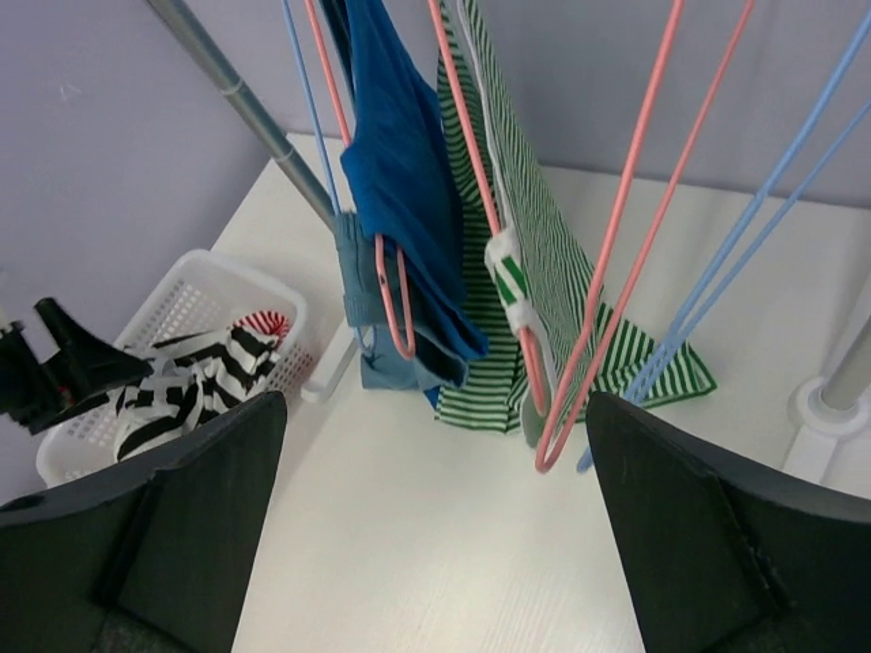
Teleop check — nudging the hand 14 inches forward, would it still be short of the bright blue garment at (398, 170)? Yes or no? No.
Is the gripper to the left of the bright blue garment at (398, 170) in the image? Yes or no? No.
